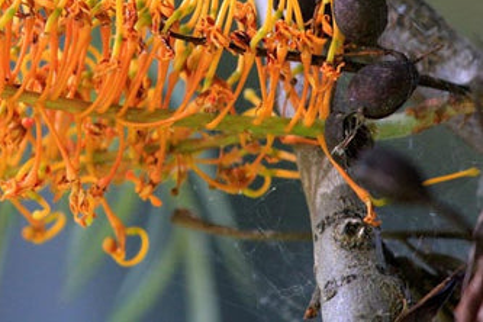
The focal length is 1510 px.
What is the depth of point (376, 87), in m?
0.265
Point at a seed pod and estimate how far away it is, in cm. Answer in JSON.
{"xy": [390, 176], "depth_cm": 25.7}
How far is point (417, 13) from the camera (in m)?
0.307
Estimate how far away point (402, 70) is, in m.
0.266
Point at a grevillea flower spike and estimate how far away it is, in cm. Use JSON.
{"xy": [64, 63], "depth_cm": 27.7}
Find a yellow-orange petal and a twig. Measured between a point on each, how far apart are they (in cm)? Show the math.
Yellow-orange petal: at (122, 253), depth ≈ 31.1 cm
Twig: at (296, 235), depth ≈ 30.5 cm
Difference in the image plane ≈ 3.5 cm
Depth difference = 31.1 − 30.5 = 0.6 cm
Total distance = √(difference in the image plane² + depth difference²) = √(3.5² + 0.6²) = 3.6 cm
